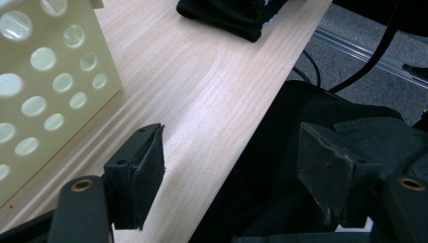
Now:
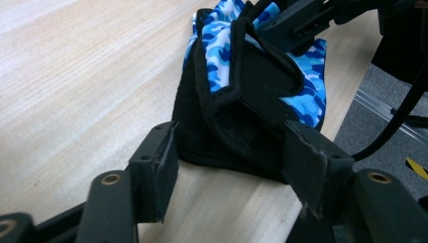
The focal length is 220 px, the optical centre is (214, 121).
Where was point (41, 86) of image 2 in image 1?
[113, 9]
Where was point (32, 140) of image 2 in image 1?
[116, 36]
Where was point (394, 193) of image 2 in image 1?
on the gripper
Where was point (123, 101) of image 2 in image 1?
[166, 14]
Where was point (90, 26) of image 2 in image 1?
out of view
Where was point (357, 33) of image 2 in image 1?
out of view
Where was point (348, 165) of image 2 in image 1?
on the gripper
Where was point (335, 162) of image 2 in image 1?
on the gripper
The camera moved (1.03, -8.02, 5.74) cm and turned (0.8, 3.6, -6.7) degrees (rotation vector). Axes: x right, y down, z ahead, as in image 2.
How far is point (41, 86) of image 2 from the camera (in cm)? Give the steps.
In image 1: (113, 9)
Lens distortion: small
Corrected for the turn = (113, 9) rotated by (-0.8, -3.6, 6.7) degrees = (111, -2)
Parallax in y = -2 - 86 = -88 px
Pixels from centre = -2 - 121 = -123 px
Depth = (focal length * move down - pixels from centre * move ahead) / parallax = (220 * (-8.02) - (-123) * 5.74) / (-88) = (-1764.4 - (-706.02)) / (-88) = -1058.38 / (-88) = 12.0 cm
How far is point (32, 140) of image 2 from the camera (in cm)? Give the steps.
In image 1: (116, 36)
Lens distortion: small
Corrected for the turn = (116, 36) rotated by (-0.8, -3.6, 6.7) degrees = (110, 25)
Parallax in y = 25 - 140 = -115 px
Pixels from centre = 25 - 121 = -96 px
Depth = (focal length * move down - pixels from centre * move ahead) / parallax = (220 * (-8.02) - (-96) * 5.74) / (-115) = (-1764.4 - (-551.04)) / (-115) = -1213.36 / (-115) = 10.6 cm
